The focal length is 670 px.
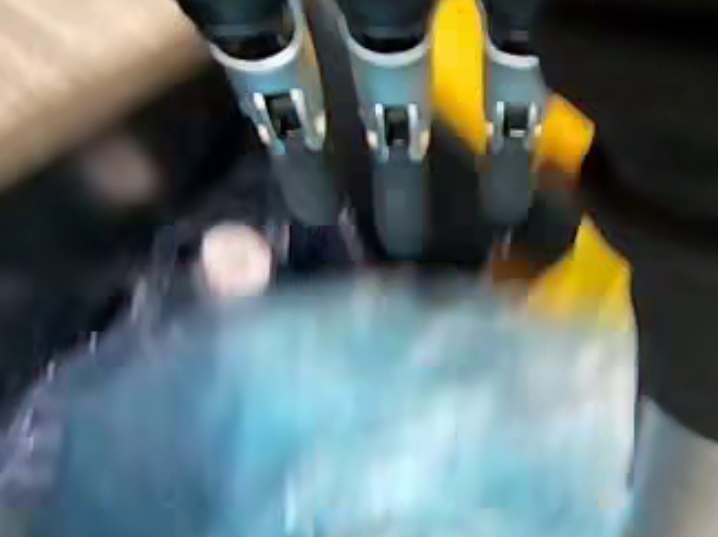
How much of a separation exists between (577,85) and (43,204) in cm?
18.1

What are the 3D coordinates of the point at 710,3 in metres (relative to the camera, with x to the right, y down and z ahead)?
(0.028, -0.021, 0.053)

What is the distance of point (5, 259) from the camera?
8.28 inches

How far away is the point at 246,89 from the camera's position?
0.144 metres

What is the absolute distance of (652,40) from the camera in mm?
60

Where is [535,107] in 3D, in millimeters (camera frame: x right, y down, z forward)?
(42, -38, 159)

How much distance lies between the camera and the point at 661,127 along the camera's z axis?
62 millimetres

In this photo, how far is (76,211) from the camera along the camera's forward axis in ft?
0.727

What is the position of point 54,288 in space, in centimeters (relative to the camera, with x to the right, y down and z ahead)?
(-9.1, 0.8, 22.4)

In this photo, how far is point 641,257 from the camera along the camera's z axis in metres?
0.069

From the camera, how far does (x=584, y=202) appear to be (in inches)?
3.14

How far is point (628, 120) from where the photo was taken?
0.217 ft

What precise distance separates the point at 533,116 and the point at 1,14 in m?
0.636

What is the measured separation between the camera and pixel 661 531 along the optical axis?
9.6cm
